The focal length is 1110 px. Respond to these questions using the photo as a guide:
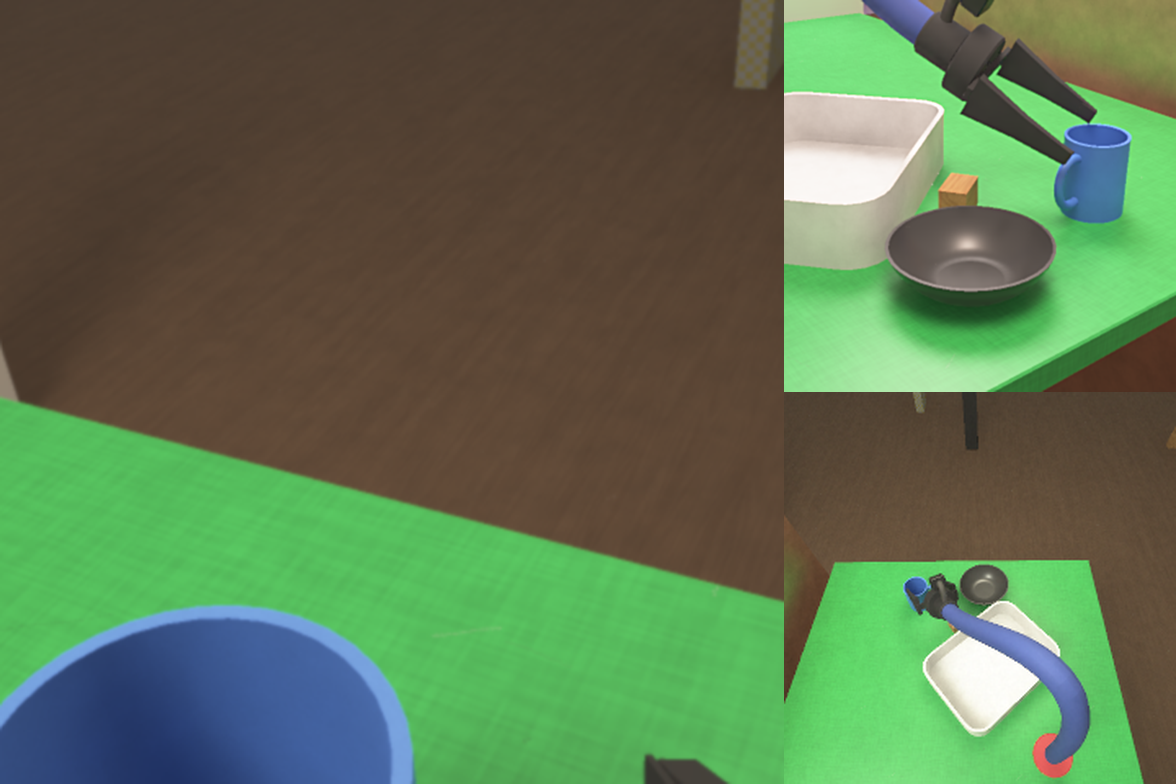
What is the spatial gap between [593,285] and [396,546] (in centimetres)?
186.7

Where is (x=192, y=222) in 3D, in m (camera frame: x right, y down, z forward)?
(-0.464, -0.391, 2.572)

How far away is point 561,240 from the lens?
231.9 centimetres

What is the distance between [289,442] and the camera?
179.9 centimetres

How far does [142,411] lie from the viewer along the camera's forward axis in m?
1.916

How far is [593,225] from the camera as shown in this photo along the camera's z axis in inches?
93.12

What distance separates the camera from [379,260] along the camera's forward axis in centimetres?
232.1

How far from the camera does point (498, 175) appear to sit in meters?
2.639

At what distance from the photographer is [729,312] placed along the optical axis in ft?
6.616

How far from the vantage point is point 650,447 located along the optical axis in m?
1.702

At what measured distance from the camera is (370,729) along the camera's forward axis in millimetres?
184

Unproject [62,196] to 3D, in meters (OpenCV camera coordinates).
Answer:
(-0.833, -0.494, 2.791)

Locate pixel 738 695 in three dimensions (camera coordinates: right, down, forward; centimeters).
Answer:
(8.6, 7.6, 27.8)
